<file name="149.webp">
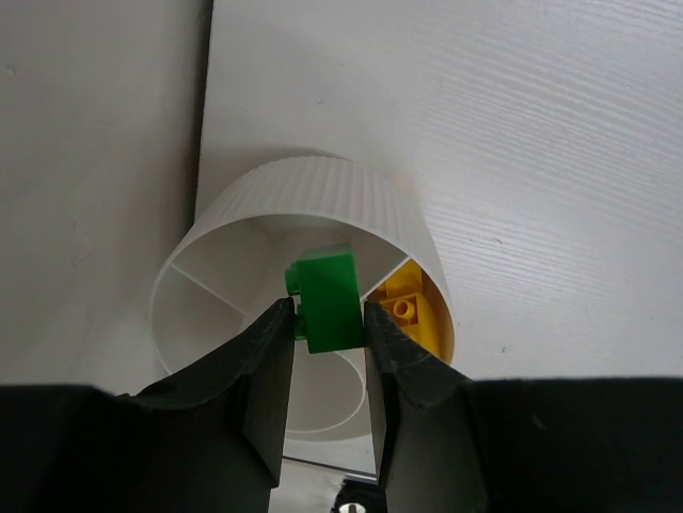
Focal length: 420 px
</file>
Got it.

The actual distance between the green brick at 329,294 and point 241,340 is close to 4.3 cm.
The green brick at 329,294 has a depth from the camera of 14.0 cm.
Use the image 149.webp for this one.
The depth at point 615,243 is 26.8 cm.
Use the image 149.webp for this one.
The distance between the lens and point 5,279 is 13.0 cm.
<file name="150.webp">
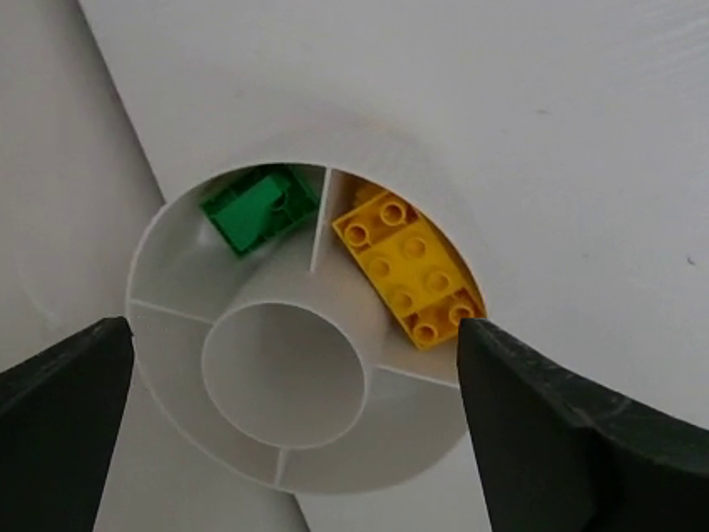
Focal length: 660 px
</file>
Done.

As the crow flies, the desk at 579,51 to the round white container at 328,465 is 20.8 cm.
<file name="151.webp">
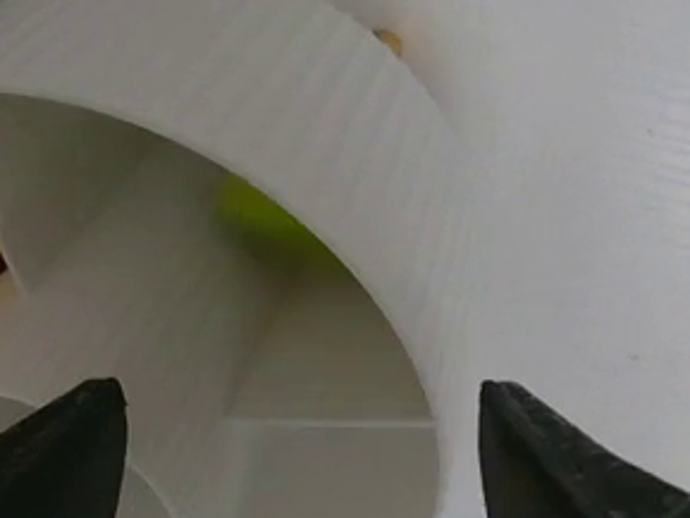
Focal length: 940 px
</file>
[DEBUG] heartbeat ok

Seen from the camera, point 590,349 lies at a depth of 26.9 cm.
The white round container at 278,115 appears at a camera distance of 16.8 cm.
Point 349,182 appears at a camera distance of 16.9 cm.
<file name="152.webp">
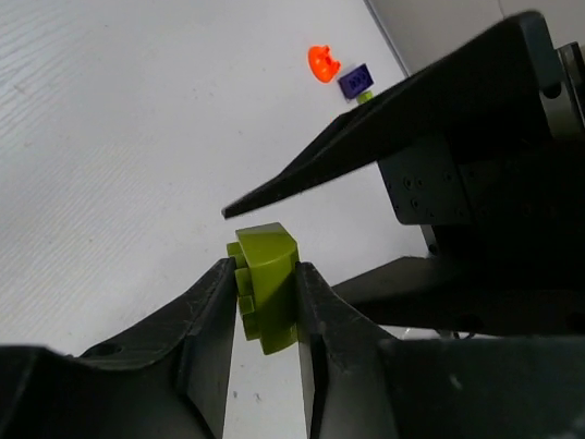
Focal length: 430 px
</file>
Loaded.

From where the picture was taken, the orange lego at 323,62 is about 52.7 cm away.
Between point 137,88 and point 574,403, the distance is 35.9 cm.
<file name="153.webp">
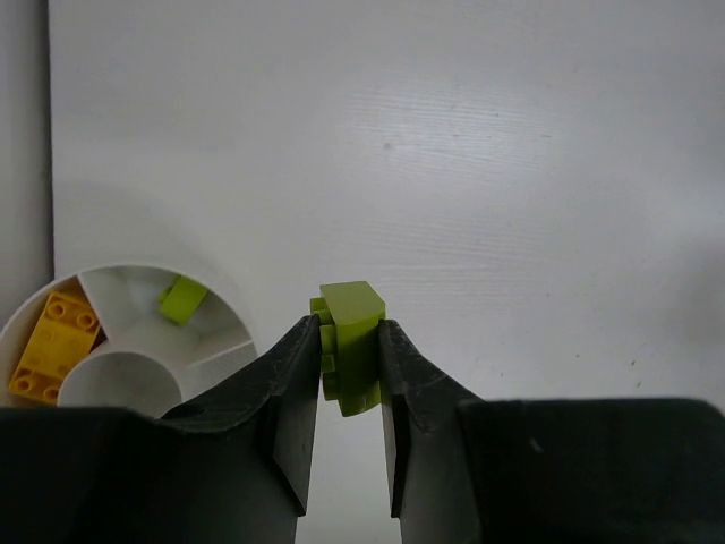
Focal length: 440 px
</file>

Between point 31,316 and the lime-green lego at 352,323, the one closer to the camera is the lime-green lego at 352,323.
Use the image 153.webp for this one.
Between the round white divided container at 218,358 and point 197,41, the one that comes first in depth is the round white divided container at 218,358.
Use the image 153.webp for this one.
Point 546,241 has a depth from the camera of 41.7 cm.
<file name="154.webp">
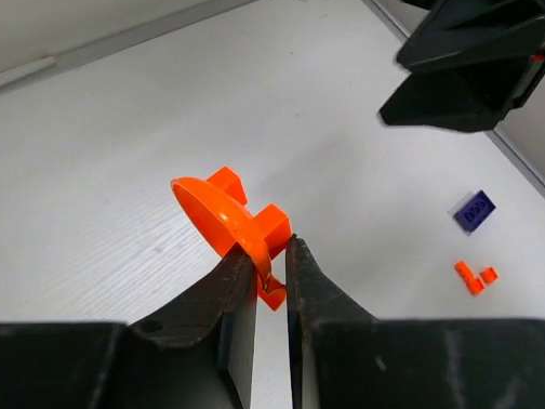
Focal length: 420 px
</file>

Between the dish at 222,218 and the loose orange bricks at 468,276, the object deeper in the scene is the loose orange bricks.
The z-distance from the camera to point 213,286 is 9.8 cm.
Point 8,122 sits 39.6 cm from the camera.
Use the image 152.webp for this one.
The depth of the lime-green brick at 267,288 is 13.7 cm.
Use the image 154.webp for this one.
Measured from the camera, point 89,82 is 44.1 cm away.
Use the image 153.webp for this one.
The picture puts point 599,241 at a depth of 43.1 cm.
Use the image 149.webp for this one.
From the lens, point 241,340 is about 10.3 cm away.
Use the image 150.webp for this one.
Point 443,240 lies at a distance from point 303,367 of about 7.4 cm.
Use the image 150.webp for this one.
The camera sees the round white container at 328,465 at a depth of 28.2 cm.
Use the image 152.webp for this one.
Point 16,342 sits 25.1 cm from the camera.
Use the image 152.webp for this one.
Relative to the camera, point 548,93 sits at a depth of 12.6 cm.
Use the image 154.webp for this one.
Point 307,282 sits 9.9 cm from the camera.
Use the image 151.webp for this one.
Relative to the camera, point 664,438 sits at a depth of 28.1 cm.
